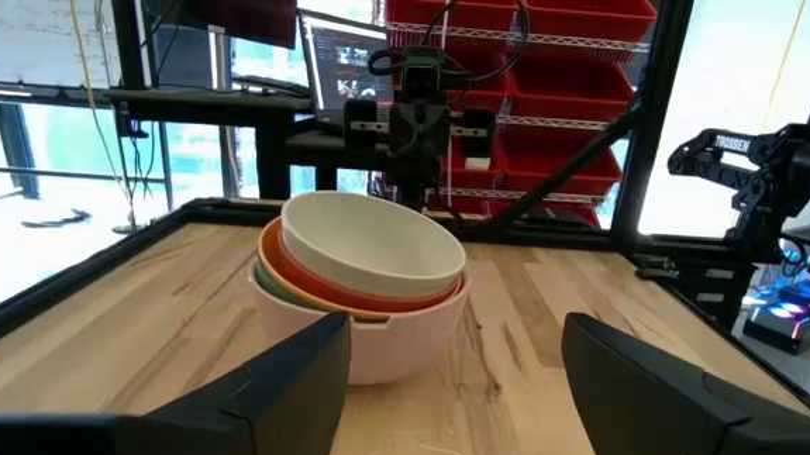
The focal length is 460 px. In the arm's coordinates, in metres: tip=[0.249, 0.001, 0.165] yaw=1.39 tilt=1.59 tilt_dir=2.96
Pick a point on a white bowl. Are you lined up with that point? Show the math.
White bowl: pixel (359, 240)
Going straight down, the gripper lands: below the picture
Offset right in the picture ≈ -0.055 m
Offset up in the picture ≈ 0.297 m
Picture right, in the arm's axes = (cos(yaw), sin(yaw)) = (cos(1.39), sin(1.39)) = (0.180, 0.984)
Picture up, in the arm's axes = (-sin(yaw), cos(yaw)) = (-0.984, 0.180)
Move = offset right · picture right + offset up · picture up = -0.055 · (0.180, 0.984) + 0.297 · (-0.984, 0.180) = (-0.302, -0.001) m
Goal = tip + move = (0.249, 0.001) + (-0.302, -0.001) = (-0.053, 0.000) m
Distance to move = √((-0.302)² + (-0.001)²) = 0.302 m
Lined up (within 0.02 m)? 0.302 ≥ 0.02, so no
